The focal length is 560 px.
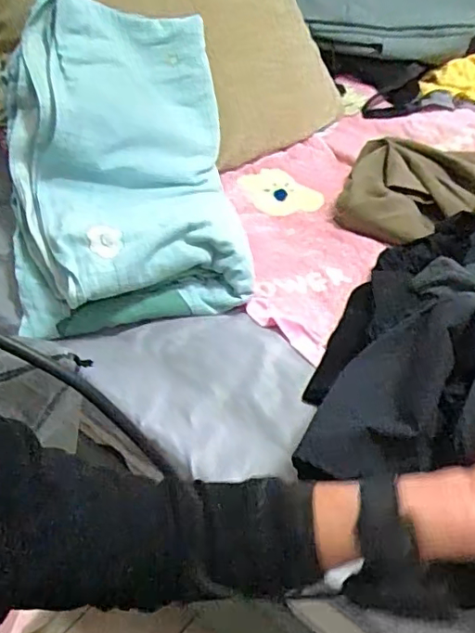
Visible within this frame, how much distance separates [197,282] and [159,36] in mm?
437

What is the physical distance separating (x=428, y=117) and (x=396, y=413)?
0.754 metres

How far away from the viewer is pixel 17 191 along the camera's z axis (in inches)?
29.19

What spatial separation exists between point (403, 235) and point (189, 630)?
61.1 centimetres

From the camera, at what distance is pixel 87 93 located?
0.753 metres

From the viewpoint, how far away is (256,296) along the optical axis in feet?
2.236

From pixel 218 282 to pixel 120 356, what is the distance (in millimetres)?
153

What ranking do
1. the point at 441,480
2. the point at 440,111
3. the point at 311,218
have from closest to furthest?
the point at 441,480 < the point at 311,218 < the point at 440,111

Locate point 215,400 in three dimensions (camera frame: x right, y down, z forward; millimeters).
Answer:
(-23, 90, 596)

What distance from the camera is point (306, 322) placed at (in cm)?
65.9

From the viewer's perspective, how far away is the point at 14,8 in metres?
0.787

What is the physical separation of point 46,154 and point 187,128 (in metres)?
0.222

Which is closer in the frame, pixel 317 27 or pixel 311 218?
pixel 311 218

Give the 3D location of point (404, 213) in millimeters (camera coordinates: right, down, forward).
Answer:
(228, -141, 763)

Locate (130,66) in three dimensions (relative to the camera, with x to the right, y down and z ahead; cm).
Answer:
(-15.4, -36.0, 80.6)

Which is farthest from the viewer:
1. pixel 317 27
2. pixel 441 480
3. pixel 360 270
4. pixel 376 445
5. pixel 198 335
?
pixel 317 27

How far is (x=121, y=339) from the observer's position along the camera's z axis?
0.645 m

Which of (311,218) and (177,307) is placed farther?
(311,218)

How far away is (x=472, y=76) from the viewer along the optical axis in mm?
1089

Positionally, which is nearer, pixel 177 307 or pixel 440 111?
pixel 177 307

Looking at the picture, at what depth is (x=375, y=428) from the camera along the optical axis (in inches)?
17.67

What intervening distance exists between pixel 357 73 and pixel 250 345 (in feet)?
2.661

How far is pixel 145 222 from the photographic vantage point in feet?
2.208
